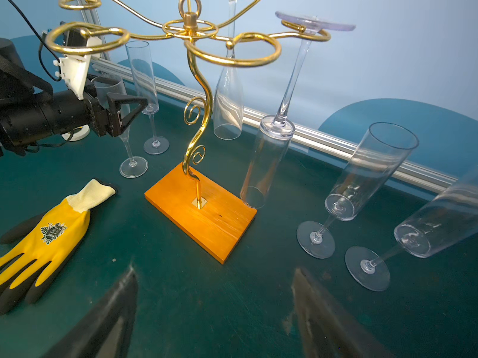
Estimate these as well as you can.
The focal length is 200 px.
<question>Please say whether the stem seen at (282, 113) lies to the right of the robot's hand.
A. No
B. Yes</question>
<answer>B</answer>
<question>What's the distance between the gripper's fingertips and the yellow glove?
A. 39 centimetres
B. 19 centimetres</question>
<answer>A</answer>
<question>How far is it, along the gripper's heading, from the fingertips to the stem seen at (282, 113)?
A. 13 centimetres
B. 19 centimetres
C. 9 centimetres
D. 7 centimetres</question>
<answer>B</answer>
